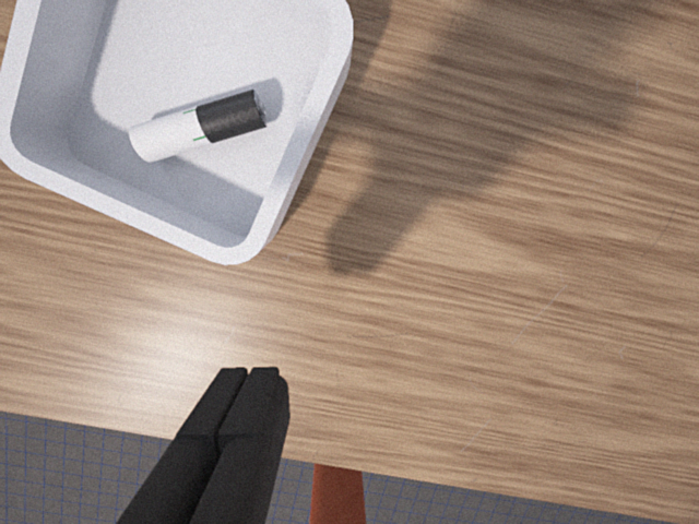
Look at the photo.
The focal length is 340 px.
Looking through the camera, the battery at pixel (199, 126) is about 127 mm away.
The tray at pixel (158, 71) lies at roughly 134 mm from the camera.
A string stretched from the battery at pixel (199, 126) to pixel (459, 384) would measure 171 mm.
